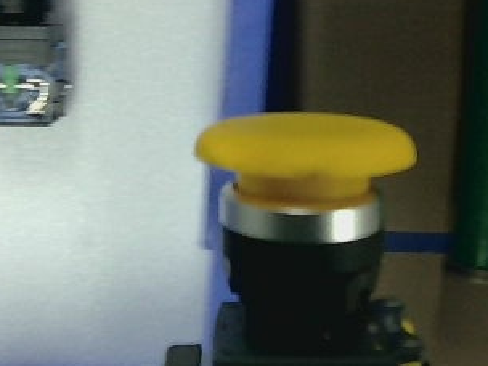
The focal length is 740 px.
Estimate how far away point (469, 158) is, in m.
0.295
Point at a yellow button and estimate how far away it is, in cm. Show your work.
Position in the image: (309, 159)
Endpoints: (201, 158), (414, 158)
Size in the image = 414 - 201 = 213 px
Physical size ≈ 4.0 cm
Depth = focal length * physical size / size in the image = 740 * 4.0 / 213 = 13.9 cm
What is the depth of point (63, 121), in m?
0.324
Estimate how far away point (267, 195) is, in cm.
13.1
